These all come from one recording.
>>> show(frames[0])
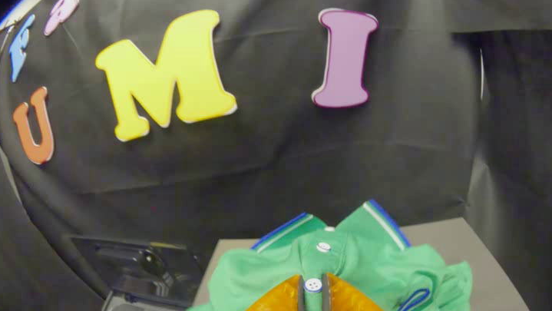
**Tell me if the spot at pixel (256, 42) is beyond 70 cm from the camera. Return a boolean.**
false

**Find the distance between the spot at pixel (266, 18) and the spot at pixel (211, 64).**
Going straight from the spot at pixel (266, 18) to the spot at pixel (211, 64) covers 17 cm.

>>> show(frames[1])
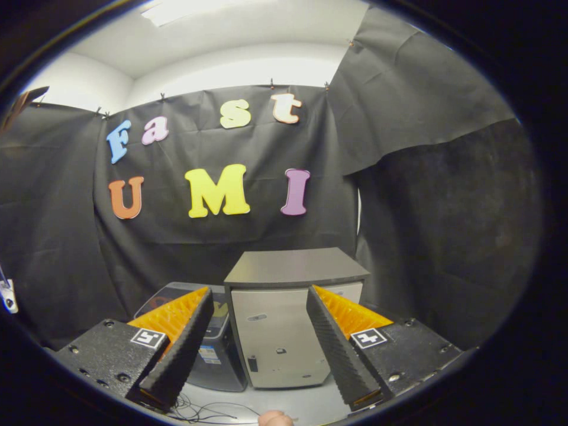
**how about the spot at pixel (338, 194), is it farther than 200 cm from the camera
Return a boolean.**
false

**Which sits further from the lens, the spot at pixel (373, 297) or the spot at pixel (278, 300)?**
In this photo, of the spot at pixel (278, 300) and the spot at pixel (373, 297), the more distant one is the spot at pixel (373, 297).

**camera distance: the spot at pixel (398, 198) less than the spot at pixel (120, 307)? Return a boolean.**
true

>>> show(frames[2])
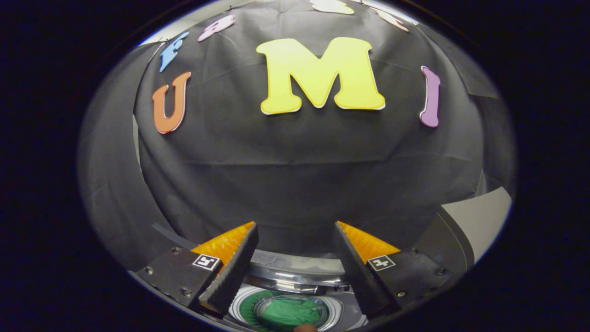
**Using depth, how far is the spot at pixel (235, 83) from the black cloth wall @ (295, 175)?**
Taking depth into account, the spot at pixel (235, 83) and the black cloth wall @ (295, 175) are 40 cm apart.

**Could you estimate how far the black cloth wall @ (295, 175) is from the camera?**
Measured from the camera, the black cloth wall @ (295, 175) is 46 cm away.

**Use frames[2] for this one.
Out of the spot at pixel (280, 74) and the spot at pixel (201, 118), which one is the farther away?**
Out of the spot at pixel (280, 74) and the spot at pixel (201, 118), the one further from the camera is the spot at pixel (201, 118).

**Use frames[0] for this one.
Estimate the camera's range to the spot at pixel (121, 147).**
Relative to the camera, the spot at pixel (121, 147) sits at a depth of 62 cm.

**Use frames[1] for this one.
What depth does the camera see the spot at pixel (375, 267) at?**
From the lens, the spot at pixel (375, 267) is about 90 cm away.

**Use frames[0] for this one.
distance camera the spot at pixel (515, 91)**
From the lens, the spot at pixel (515, 91) is about 33 cm away.

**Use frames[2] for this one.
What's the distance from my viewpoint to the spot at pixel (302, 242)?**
The camera's distance to the spot at pixel (302, 242) comes out to 56 cm.

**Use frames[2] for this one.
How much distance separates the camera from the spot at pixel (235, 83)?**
The range from the camera to the spot at pixel (235, 83) is 37 cm.

